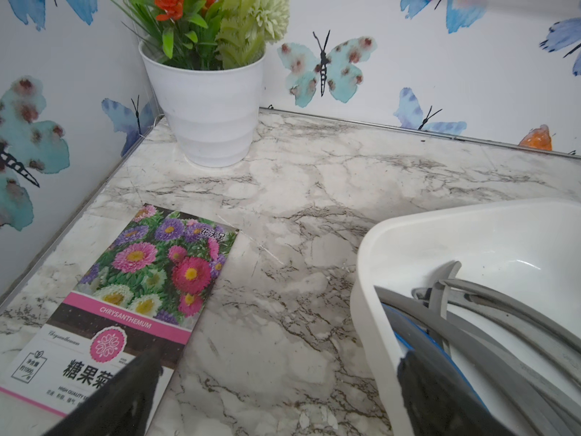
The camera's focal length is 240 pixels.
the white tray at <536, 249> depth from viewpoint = 9.7 inches
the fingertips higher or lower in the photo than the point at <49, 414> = higher
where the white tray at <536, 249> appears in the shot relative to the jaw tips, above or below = above
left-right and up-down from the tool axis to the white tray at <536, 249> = right 10.4 inches, down 1.8 inches
